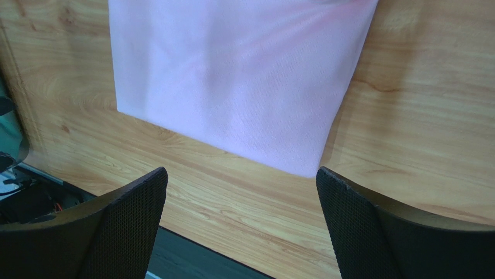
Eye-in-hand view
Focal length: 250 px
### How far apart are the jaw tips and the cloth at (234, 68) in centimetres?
9.8

